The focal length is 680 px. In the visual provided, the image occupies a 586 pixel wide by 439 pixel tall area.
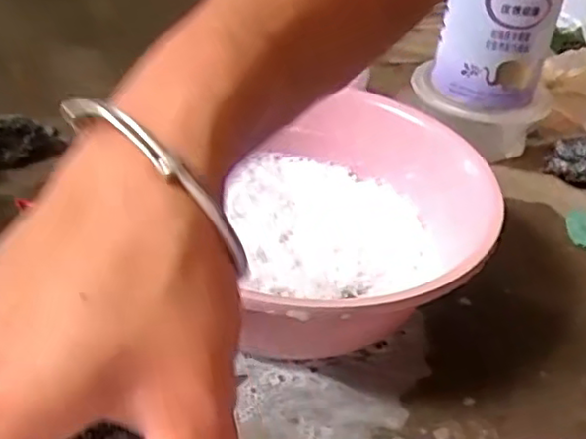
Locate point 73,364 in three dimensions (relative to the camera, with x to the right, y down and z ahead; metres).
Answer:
(-0.052, 0.034, 0.160)

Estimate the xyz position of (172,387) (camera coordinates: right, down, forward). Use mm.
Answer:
(-29, 41, 166)

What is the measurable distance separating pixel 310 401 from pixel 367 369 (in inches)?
2.55

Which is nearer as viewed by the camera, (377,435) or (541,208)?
(377,435)

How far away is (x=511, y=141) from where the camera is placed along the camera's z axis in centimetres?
91.4

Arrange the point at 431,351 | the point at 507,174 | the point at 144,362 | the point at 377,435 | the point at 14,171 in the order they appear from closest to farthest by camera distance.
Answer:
1. the point at 144,362
2. the point at 377,435
3. the point at 431,351
4. the point at 14,171
5. the point at 507,174

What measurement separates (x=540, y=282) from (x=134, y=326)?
24.23 inches

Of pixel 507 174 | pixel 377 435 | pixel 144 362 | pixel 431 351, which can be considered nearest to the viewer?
pixel 144 362

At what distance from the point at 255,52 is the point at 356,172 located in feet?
1.82

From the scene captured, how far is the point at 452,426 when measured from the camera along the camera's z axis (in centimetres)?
54.5

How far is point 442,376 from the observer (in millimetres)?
594

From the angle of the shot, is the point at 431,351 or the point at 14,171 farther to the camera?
the point at 14,171

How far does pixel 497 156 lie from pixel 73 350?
0.83 metres

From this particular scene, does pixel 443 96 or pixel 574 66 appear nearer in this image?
pixel 443 96

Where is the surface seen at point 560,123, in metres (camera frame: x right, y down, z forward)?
(0.358, -0.128, 0.926)

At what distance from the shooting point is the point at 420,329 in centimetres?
63.0

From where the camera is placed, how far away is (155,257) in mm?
164

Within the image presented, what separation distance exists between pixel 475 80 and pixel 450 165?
0.20 metres

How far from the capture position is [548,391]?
58.5 centimetres

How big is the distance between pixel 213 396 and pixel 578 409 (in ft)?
1.61

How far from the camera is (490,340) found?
0.64m

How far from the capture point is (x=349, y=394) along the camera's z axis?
0.57m

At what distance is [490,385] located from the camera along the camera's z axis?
23.23 inches
